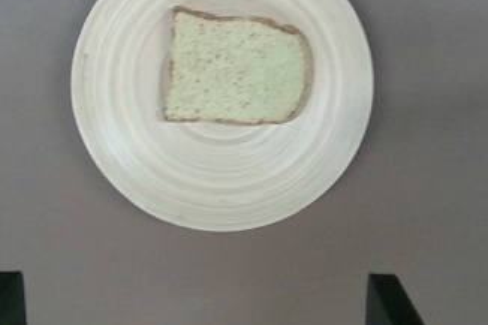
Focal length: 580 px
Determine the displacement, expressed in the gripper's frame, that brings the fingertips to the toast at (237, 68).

Right 1.5 centimeters / up 4.6 centimeters / forward 43.2 centimeters.

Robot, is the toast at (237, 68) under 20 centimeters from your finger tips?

No.

